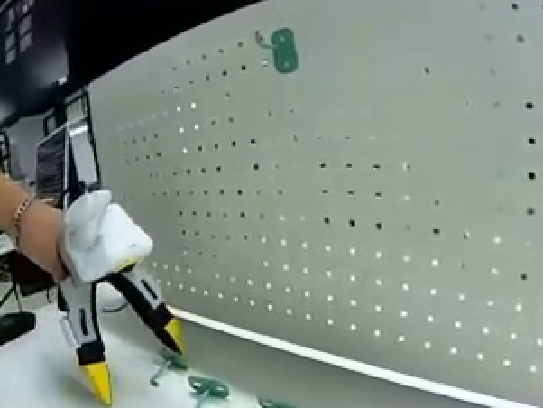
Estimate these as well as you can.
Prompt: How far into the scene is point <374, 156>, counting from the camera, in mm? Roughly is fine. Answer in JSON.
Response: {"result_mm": 314}

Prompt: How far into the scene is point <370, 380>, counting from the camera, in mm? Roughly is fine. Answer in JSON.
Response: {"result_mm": 340}

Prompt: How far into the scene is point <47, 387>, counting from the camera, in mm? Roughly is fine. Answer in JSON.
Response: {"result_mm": 348}

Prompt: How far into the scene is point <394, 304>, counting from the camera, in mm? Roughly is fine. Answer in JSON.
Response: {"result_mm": 325}

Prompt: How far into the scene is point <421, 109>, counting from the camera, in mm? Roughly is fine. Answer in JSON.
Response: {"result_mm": 282}

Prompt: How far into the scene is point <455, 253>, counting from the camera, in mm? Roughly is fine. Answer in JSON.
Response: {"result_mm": 284}

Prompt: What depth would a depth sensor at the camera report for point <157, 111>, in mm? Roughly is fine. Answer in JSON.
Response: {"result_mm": 462}

